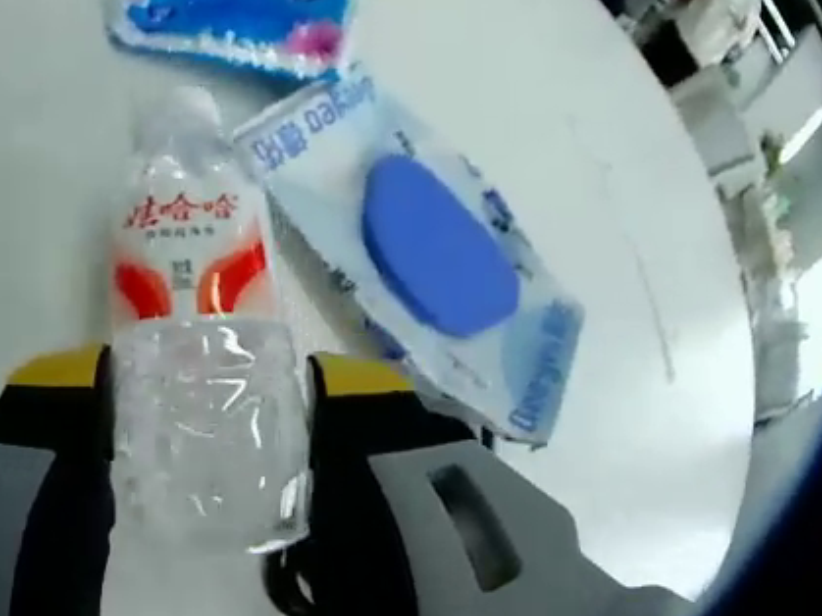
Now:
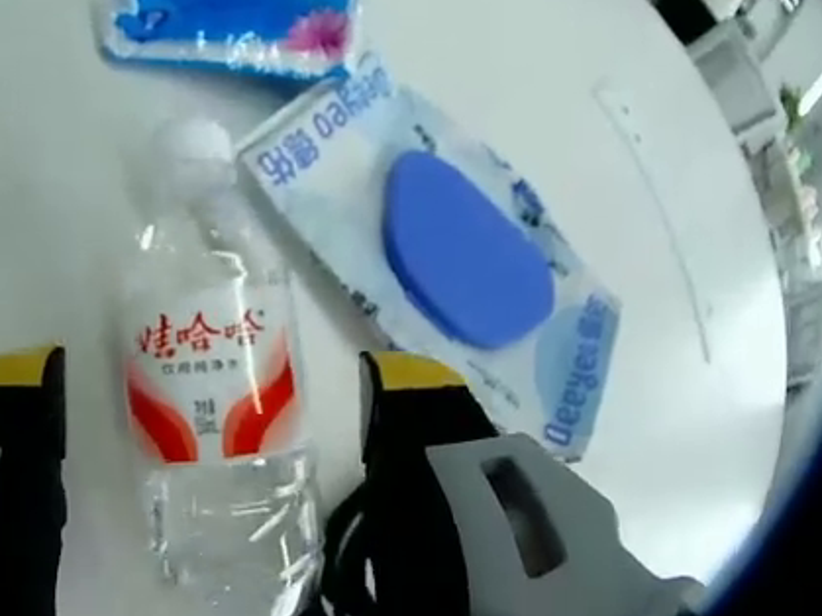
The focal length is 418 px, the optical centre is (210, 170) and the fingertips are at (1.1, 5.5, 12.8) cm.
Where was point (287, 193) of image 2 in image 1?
[276, 177]
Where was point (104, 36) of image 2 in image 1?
[115, 23]
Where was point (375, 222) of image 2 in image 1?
[356, 213]
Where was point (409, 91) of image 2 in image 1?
[393, 99]
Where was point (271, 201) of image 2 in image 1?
[262, 180]
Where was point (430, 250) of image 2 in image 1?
[406, 242]
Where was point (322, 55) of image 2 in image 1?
[317, 60]
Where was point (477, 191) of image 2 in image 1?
[451, 195]
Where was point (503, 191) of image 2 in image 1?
[475, 197]
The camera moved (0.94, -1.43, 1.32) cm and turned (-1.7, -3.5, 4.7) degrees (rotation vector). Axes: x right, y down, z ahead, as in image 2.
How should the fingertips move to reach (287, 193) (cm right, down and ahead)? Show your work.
Match in image 1: (276, 177)
Lens distortion: small
Without the rotation = (276, 177) rotated by (1.7, 3.5, -4.7) degrees = (302, 158)
Disparity in y = 158 − 193 = -35 px
Pixels from centre = 158 − 170 = -12 px
Depth = (focal length × move down − pixels from centre × move ahead) / disparity = (418 × (-1.43) − (-12) × 1.32) / (-35) = (-597.74 − (-15.84)) / (-35) = -581.9 / (-35) = 16.6 cm
Right of the camera = (x − centre x) × depth / focal length = (287 − 210) × 16.6 / 418 = 3.1 cm
Down from the camera = (y − centre y) × depth / focal length = (193 − 170) × 16.6 / 418 = 0.9 cm
From the fingertips = (right, down, depth) − fingertips = (3.1, 0.9, 16.6) − (1.1, 5.5, 12.8) = (2.0, -4.6, 3.8) cm
Between the fingers? no
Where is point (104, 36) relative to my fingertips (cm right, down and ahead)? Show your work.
Match in image 1: (115, 23)
Lens distortion: small
Without the rotation = (115, 23) rotated by (1.7, 3.5, -4.7) degrees = (128, 18)
Disparity in x = 128 − 104 = 24 px
Pixels from centre = 128 − 210 = -82 px
Depth = (focal length × move right − pixels from centre × move ahead) / disparity = (418 × 0.94 − (-82) × 1.32) / 24 = (392.92 − (-108.24)) / 24 = 501.16 / 24 = 20.9 cm
Right of the camera ≈ -5.6 cm
Down from the camera ≈ -7.1 cm
From the fingertips = (right, down, depth) − fingertips = (-5.6, -7.1, 20.9) − (1.1, 5.5, 12.8) = (-6.7, -12.6, 8.1) cm
Between the fingers? no
